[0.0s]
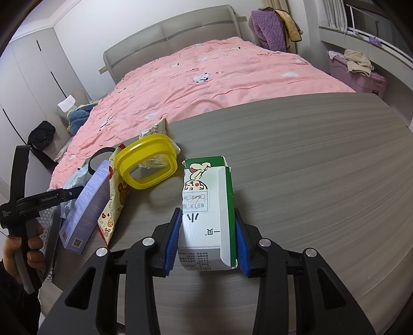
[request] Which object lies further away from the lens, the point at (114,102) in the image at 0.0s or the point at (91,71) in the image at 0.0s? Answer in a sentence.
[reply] The point at (91,71) in the image at 0.0s is farther.
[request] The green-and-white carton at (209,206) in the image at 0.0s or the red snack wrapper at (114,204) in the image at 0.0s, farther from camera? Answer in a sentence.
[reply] The more distant is the red snack wrapper.
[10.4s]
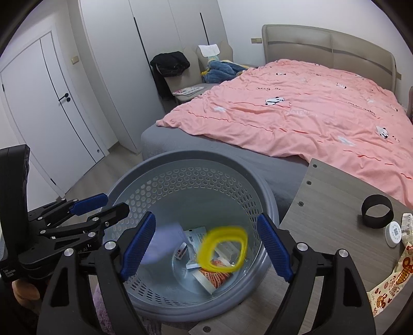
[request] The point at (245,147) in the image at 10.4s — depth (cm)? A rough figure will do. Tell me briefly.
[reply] Somewhere near 50 cm.
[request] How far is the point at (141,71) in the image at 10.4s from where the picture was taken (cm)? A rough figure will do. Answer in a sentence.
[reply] The camera is 124 cm from the point at (141,71) in the image at 10.4s.
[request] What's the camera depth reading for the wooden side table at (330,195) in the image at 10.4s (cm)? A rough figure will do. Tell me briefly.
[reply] 18 cm, roughly.
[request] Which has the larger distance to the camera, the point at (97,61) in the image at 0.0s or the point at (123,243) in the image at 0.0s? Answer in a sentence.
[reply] The point at (97,61) in the image at 0.0s is farther.
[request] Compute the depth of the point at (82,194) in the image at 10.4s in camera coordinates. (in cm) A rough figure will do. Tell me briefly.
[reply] 135 cm.
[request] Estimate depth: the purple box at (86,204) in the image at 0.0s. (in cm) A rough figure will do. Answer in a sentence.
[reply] I'd say 17 cm.
